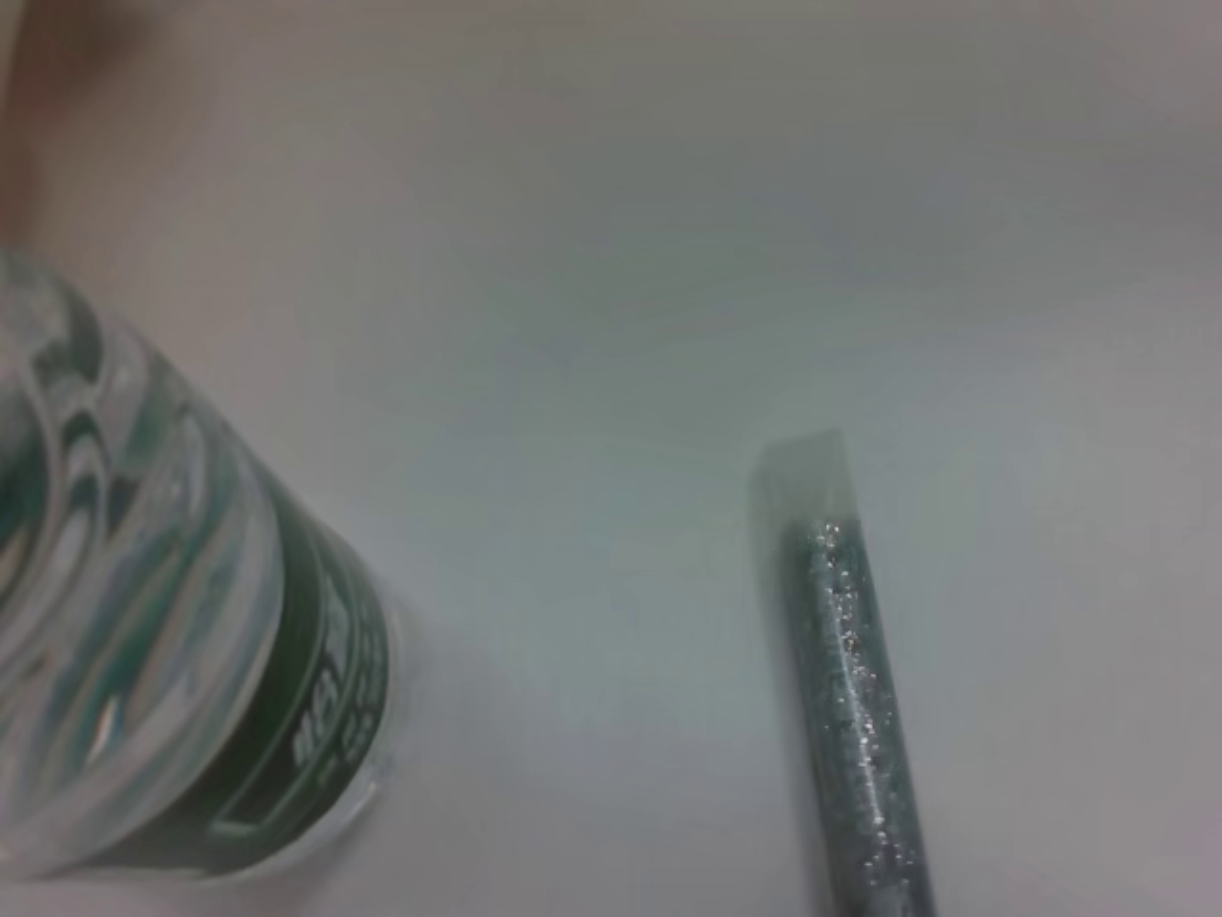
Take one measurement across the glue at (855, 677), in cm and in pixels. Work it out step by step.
Actual span ≈ 1.7 cm
Edges: (795, 690), (890, 671)
Span in the image = √((890 − 795)² + (690 − 671)²) = 97 px
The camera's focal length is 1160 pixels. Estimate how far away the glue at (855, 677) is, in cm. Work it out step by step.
Distance from the camera = focal length × actual span ÷ span in the image = 1160 × 1.7 ÷ 97 = 20.3 cm
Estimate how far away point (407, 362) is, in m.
0.23
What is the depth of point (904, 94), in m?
0.24
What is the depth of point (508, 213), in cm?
23.9
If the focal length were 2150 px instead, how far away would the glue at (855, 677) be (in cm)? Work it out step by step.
Distance from the camera = focal length × actual span ÷ span in the image = 2150 × 1.7 ÷ 97 = 37.7 cm
